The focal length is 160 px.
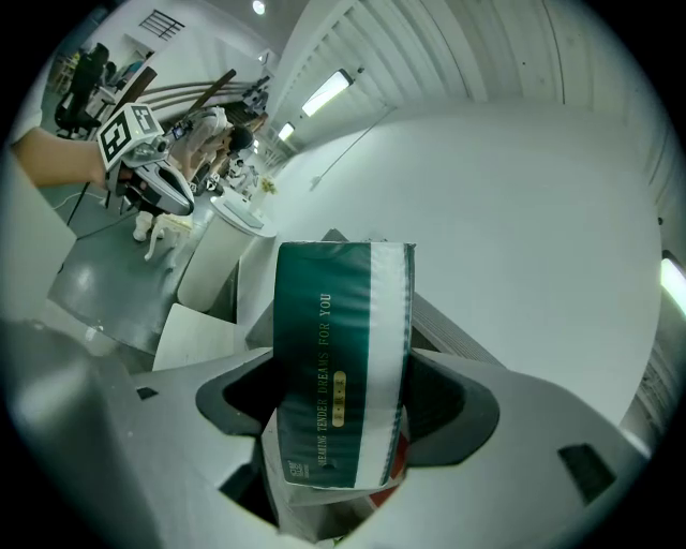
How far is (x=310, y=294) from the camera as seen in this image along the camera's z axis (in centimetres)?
9.4

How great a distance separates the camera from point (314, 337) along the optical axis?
0.296 feet

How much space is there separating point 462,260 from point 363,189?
66.2cm

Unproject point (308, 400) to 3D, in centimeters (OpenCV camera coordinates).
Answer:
(-2.2, 7.9, 8.3)

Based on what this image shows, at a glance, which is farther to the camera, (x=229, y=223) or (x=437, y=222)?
(x=229, y=223)

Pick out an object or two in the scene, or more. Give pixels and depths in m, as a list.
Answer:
- green-and-white plastic tissue pack (340, 364): 0.087 m

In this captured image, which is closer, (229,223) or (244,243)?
(229,223)

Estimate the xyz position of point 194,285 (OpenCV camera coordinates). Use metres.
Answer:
(-1.022, 0.093, 0.877)

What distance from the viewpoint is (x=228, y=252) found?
0.920 metres

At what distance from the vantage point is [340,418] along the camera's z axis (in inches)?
3.16

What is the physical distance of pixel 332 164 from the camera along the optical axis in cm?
138.2

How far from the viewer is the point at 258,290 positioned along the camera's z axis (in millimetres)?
1098

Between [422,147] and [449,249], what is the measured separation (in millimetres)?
683

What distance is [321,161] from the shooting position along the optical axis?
1720 millimetres

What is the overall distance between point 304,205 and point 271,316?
99.0 centimetres

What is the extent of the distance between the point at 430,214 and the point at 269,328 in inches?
30.58

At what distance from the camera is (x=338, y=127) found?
2.227m

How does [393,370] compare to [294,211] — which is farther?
[294,211]
